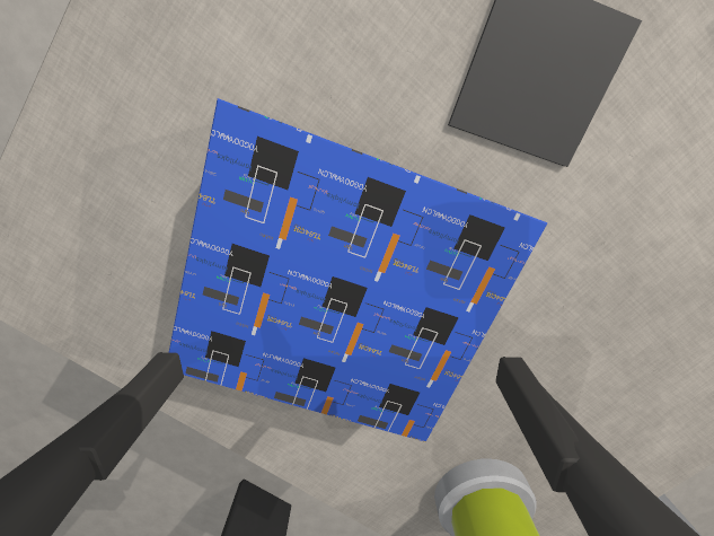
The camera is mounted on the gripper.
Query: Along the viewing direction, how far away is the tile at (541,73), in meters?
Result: About 0.198 m from the camera.
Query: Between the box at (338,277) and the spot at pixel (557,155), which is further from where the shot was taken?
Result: The spot at pixel (557,155) is the more distant one.
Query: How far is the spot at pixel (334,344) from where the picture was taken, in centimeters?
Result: 18.9 cm or so.
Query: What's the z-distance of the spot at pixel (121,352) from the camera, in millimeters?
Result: Somewhere near 267 mm.
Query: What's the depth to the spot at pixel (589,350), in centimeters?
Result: 26.7 cm or so.
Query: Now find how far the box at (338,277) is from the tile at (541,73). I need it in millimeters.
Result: Somewhere around 172 mm.
